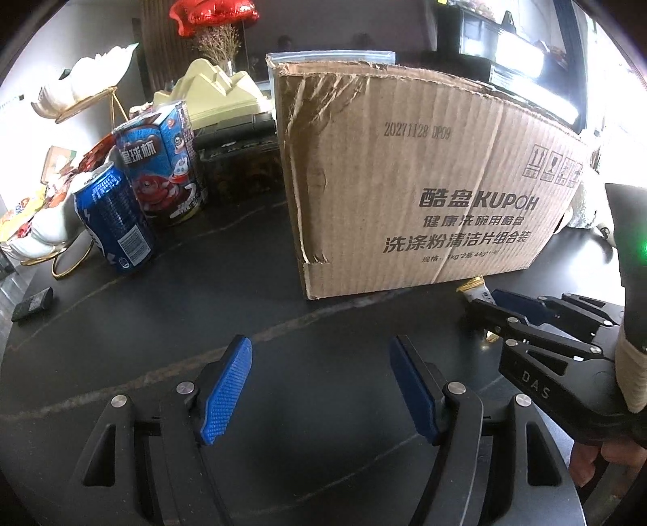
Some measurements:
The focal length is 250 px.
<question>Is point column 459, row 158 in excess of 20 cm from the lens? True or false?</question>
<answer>false</answer>
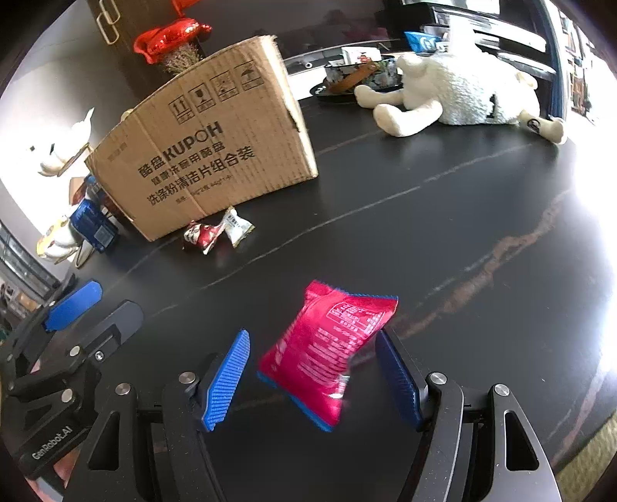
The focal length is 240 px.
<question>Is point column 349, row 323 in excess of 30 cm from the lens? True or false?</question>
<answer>false</answer>
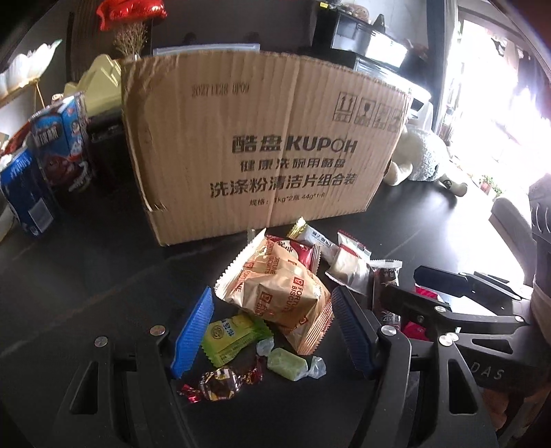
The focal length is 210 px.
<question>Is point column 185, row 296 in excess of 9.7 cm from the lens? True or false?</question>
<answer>true</answer>
